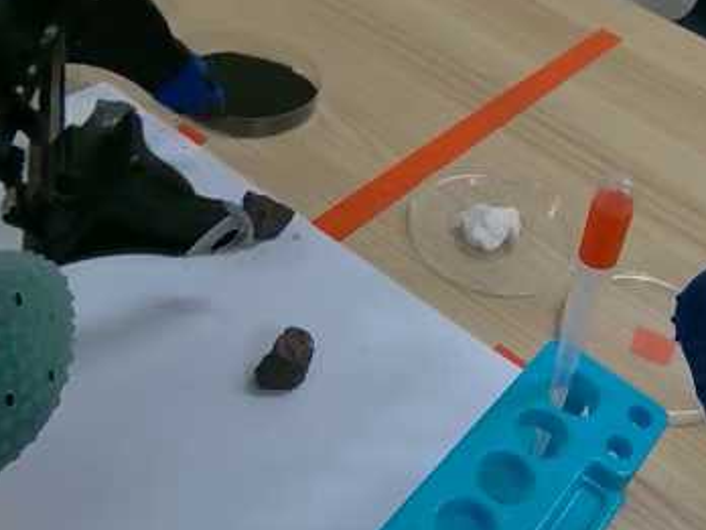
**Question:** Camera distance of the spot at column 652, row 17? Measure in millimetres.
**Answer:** 616 mm

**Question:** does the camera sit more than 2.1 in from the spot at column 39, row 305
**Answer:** yes

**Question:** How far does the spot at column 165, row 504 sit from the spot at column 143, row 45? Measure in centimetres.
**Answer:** 21.2 cm

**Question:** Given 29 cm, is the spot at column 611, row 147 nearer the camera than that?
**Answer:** no

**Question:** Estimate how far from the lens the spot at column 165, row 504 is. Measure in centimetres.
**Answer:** 30.5 cm

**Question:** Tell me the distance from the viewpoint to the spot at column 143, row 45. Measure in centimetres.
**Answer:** 38.8 cm

